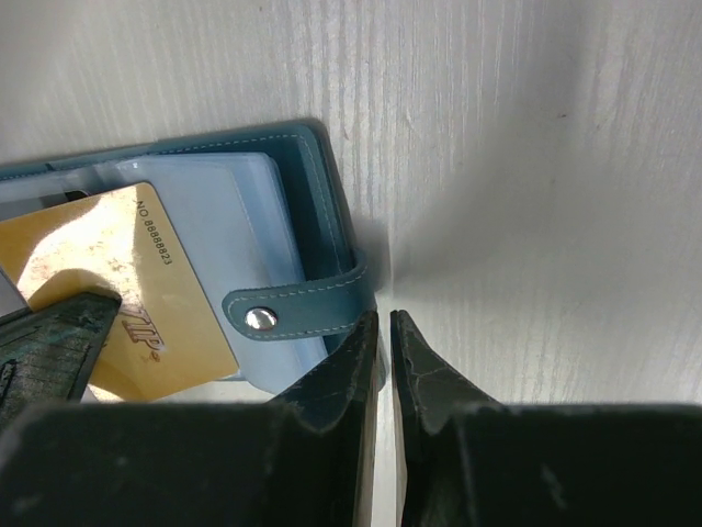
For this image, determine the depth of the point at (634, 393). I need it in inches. 6.0 inches
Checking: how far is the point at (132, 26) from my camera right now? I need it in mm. 138 millimetres
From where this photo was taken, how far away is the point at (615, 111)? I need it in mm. 110 millimetres
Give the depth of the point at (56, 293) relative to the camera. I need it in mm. 174 millimetres
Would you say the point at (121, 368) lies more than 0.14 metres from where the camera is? Yep
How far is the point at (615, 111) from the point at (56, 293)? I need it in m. 0.186 metres
